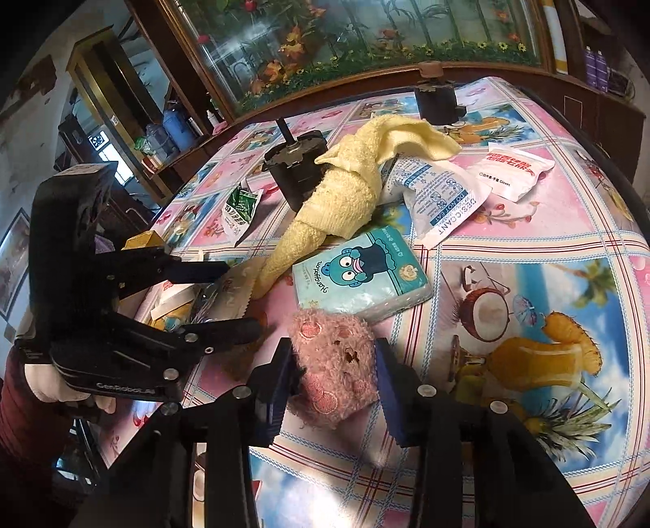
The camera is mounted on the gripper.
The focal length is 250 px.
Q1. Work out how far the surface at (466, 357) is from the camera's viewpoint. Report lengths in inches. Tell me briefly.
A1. Looks like 4.3 inches.

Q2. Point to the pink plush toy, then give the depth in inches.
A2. (332, 366), 3.9 inches

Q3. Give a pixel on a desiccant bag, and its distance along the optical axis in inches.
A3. (443, 203), 6.0 inches

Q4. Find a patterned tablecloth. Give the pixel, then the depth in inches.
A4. (527, 252), 5.0 inches

